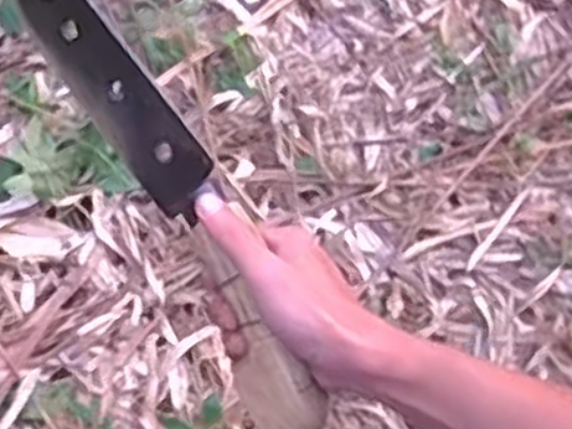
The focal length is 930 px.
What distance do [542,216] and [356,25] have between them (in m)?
0.526

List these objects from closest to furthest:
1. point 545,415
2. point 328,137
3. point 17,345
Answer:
1. point 545,415
2. point 17,345
3. point 328,137

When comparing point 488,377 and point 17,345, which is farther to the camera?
point 17,345

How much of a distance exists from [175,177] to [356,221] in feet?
3.496

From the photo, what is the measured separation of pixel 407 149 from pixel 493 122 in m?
0.174

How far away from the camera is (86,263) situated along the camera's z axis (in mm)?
1609

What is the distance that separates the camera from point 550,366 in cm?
155.0

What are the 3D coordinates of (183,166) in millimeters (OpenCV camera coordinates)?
(-65, -30, 587)

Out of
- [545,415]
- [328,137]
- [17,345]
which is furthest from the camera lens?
[328,137]

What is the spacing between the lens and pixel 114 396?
1522 mm

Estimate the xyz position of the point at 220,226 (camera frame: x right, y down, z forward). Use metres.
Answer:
(-0.039, 0.007, 0.547)

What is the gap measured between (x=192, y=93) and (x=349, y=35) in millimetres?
337

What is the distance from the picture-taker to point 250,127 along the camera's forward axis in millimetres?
1742

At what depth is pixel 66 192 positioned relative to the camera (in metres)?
1.646

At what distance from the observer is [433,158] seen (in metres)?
1.701

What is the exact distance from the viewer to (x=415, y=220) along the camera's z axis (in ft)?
5.402

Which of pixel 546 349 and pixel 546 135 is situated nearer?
pixel 546 349

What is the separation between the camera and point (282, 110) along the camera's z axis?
1.736 m

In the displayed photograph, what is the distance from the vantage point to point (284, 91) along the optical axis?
1737 millimetres

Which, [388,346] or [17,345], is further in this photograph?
[17,345]

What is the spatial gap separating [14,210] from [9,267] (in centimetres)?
10.9

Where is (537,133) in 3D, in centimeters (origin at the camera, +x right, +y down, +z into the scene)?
(46.9, -15.2, 172.6)

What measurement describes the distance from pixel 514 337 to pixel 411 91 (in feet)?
1.661
